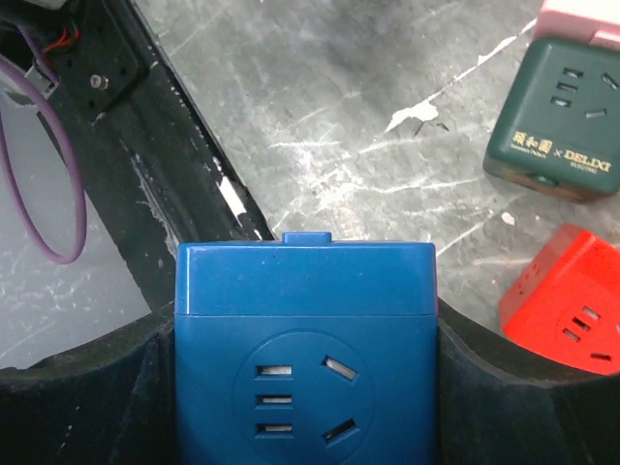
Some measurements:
So which is further, the blue cube plug near (x=305, y=328) or the point at (x=284, y=199)? Answer: The point at (x=284, y=199)
i need the depth for the point at (x=32, y=341)
Roughly is fine. Answer: 40 cm
closer one? the point at (x=414, y=206) / the point at (x=399, y=438) Answer: The point at (x=399, y=438)
